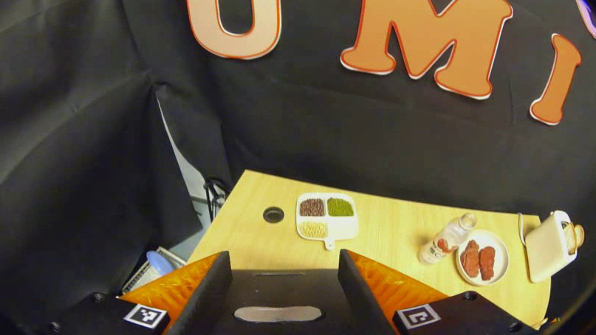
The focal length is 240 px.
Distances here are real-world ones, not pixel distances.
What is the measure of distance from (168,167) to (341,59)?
35.78 inches

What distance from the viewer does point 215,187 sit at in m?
1.22

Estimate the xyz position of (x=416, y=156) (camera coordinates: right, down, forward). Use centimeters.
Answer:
(33.2, -2.9, 60.5)

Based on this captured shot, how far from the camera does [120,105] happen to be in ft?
1.97

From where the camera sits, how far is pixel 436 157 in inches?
22.87

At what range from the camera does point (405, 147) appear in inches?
23.45

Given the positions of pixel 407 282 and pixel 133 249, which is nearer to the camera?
pixel 407 282

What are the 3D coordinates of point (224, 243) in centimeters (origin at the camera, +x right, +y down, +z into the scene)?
(-18.3, 22.2, 55.5)

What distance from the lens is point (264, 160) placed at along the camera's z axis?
2.822 feet

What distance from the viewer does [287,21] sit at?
0.46 m

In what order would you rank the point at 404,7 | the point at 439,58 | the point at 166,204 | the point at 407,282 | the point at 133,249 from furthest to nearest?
1. the point at 166,204
2. the point at 133,249
3. the point at 439,58
4. the point at 404,7
5. the point at 407,282

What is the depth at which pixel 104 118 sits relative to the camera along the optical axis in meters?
0.55

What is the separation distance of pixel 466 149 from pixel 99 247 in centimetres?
129.3

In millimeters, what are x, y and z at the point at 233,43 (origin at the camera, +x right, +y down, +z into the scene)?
(-173, -384, 548)

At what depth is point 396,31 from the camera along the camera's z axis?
39.2 centimetres

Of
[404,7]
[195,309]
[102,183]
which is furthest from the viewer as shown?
[102,183]

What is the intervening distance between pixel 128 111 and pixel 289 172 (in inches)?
24.93

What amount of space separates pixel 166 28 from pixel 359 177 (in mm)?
856

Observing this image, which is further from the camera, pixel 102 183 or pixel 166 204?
pixel 166 204

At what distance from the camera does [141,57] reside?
62.1cm

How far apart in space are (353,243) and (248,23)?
697 millimetres

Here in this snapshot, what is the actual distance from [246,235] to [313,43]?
0.57 meters

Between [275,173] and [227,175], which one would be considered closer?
[275,173]
